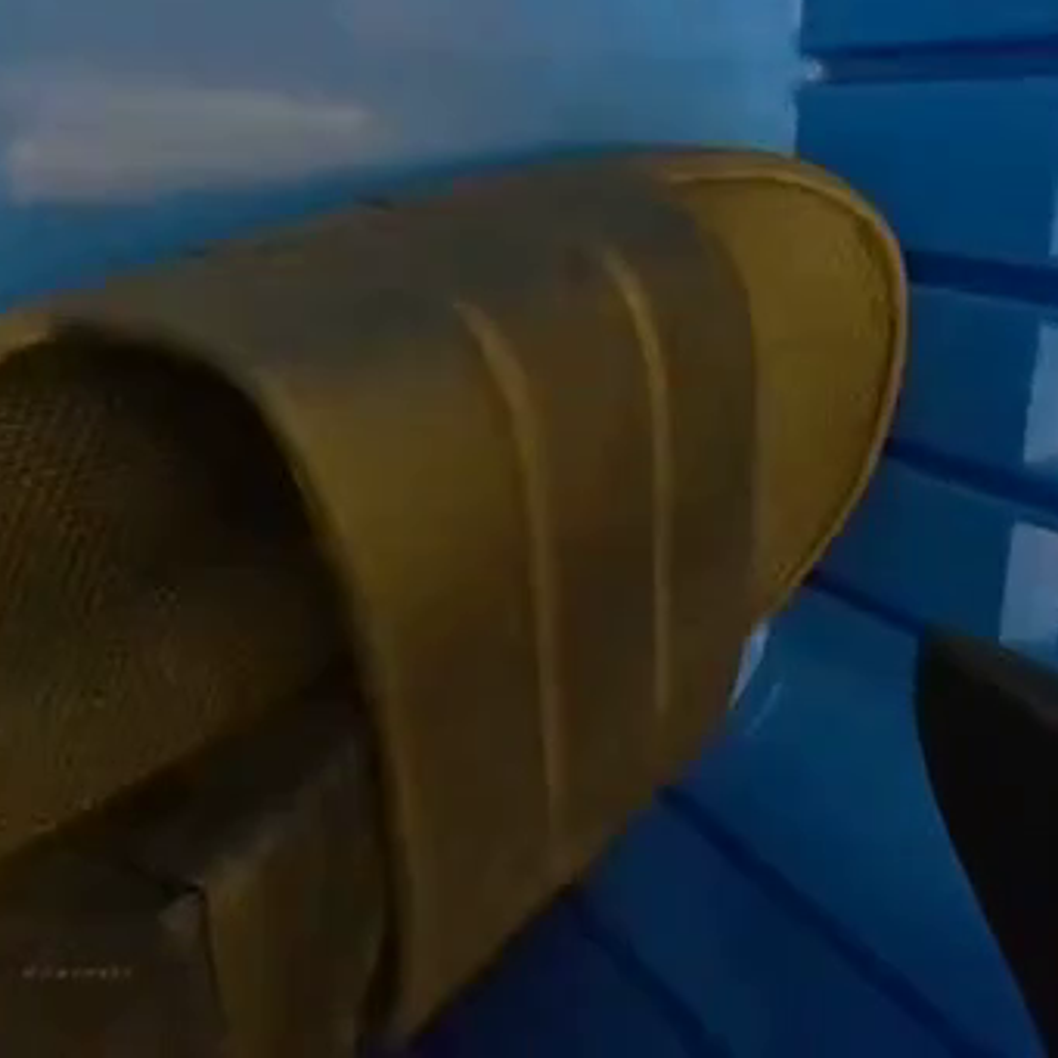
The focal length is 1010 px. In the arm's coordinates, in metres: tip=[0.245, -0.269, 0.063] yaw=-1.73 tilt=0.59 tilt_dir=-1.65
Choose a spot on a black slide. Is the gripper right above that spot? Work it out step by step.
Black slide: pixel (389, 566)
Where the gripper would land: (649, 639)
Offset right in the picture ≈ -0.035 m
Offset up in the picture ≈ 0.020 m
Picture right, in the arm's axes = (cos(yaw), sin(yaw)) = (cos(-1.73), sin(-1.73)) = (-0.159, -0.987)
Picture up, in the arm's axes = (-sin(yaw), cos(yaw)) = (0.987, -0.159)
Move = offset right · picture right + offset up · picture up = -0.035 · (-0.159, -0.987) + 0.020 · (0.987, -0.159) = (0.025, 0.031) m
Target = tip + move = (0.245, -0.269) + (0.025, 0.031) = (0.270, -0.238) m
Distance to move = √(0.025² + 0.031²) = 0.040 m
Lined up (within 0.02 m)? 0.040 ≥ 0.02, so no
